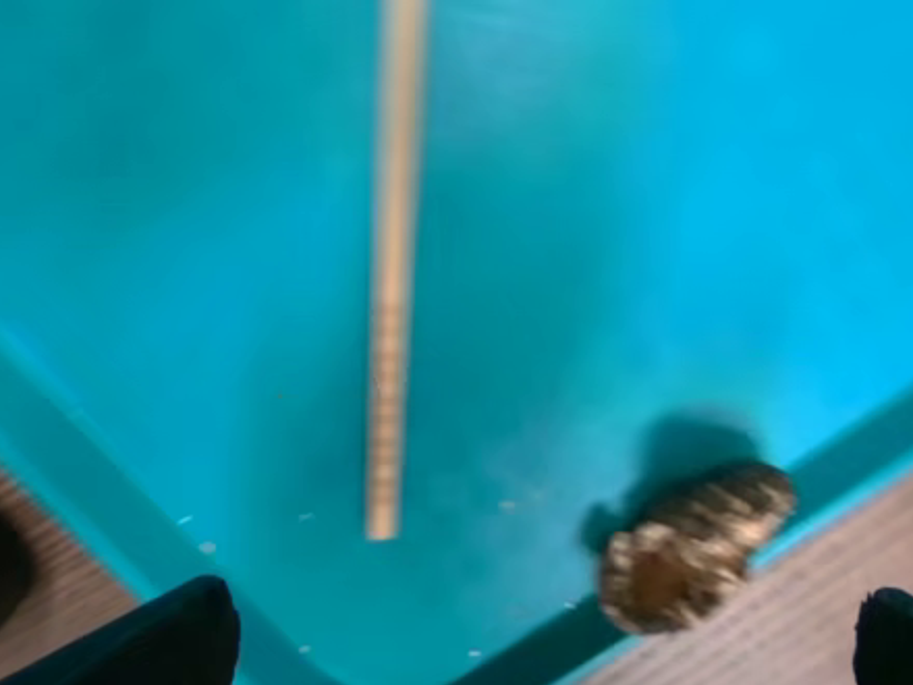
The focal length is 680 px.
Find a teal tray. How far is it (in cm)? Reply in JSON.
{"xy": [785, 218], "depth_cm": 19.3}
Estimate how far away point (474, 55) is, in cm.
17.6
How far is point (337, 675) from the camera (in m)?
0.224
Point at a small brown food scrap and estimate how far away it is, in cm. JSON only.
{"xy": [675, 561], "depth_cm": 19.9}
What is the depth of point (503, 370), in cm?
20.0
